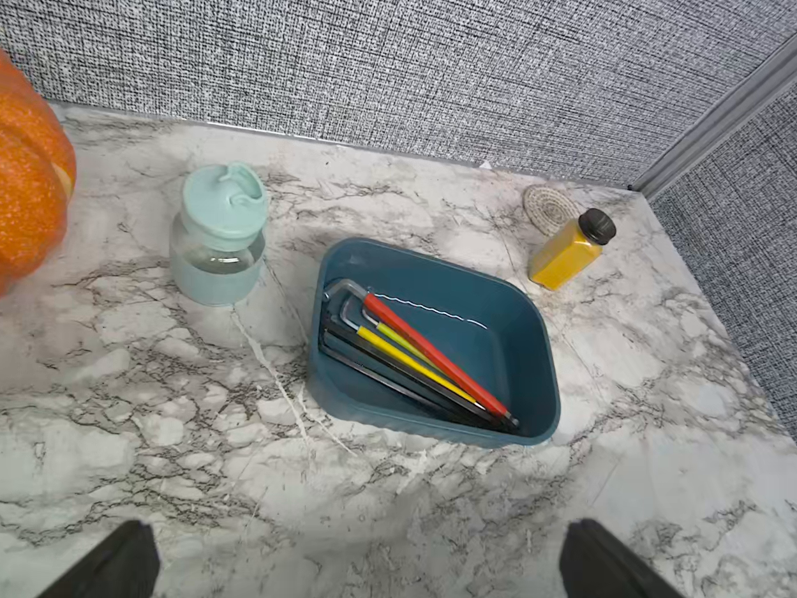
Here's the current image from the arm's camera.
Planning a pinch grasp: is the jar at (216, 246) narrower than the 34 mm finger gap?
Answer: No.
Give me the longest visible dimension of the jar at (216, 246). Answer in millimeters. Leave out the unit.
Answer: 114
